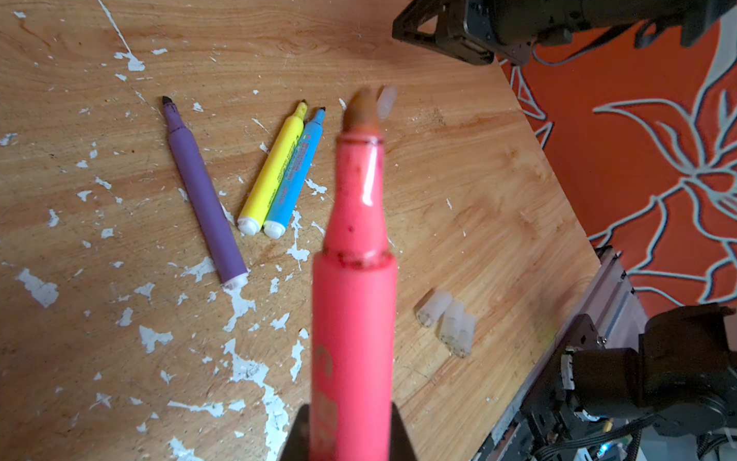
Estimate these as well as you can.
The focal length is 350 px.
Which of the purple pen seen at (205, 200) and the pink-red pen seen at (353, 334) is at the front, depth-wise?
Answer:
pink-red pen
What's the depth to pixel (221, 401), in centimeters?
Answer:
19
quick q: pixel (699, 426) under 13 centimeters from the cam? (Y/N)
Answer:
N.
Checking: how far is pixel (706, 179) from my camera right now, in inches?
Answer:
21
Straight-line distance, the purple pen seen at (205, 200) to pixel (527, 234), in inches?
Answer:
15
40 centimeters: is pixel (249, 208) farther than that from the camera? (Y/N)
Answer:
N.
